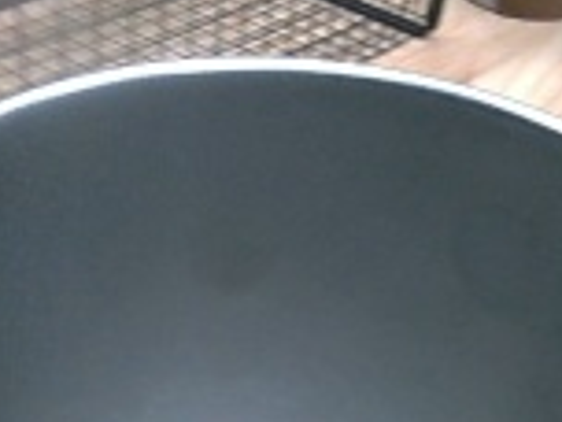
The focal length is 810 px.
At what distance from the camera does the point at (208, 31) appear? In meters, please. The depth is 0.387 meters.
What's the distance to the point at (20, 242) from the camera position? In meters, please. 0.086 meters, roughly.
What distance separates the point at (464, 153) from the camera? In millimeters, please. Roughly 93 millimeters from the viewpoint.
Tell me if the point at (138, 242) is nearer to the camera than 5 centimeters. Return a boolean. False
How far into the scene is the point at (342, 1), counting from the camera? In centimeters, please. About 42.3 centimeters from the camera.
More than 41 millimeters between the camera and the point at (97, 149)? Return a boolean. True
